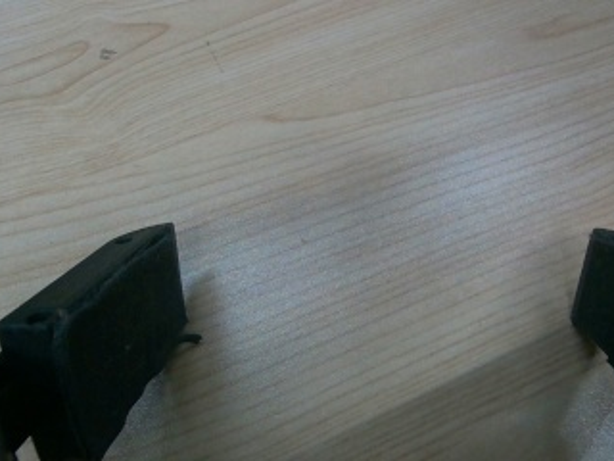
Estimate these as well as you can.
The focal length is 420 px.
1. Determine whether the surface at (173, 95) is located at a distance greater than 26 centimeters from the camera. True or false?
false
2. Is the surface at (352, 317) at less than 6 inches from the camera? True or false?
true
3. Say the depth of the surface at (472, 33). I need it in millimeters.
around 156 millimeters
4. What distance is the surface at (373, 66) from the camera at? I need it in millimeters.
around 153 millimeters
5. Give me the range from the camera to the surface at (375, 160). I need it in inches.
around 5.2 inches
